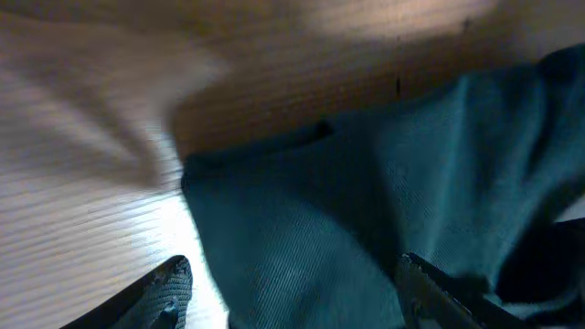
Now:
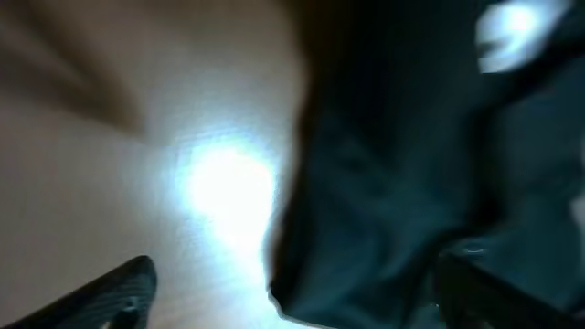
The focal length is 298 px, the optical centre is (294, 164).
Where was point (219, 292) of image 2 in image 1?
out of view
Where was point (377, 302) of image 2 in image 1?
out of view
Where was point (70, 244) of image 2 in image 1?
out of view
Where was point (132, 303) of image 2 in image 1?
on the gripper
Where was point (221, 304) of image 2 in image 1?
out of view
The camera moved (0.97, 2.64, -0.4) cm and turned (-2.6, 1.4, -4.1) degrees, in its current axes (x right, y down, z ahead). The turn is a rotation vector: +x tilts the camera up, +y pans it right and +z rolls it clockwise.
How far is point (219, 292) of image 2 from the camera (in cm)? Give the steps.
Same point in image 1: out of view, so can't triangulate
Depth ≈ 18.0 cm
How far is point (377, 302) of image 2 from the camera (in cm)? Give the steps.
Same point in image 1: out of view, so can't triangulate
Depth ≈ 19.6 cm
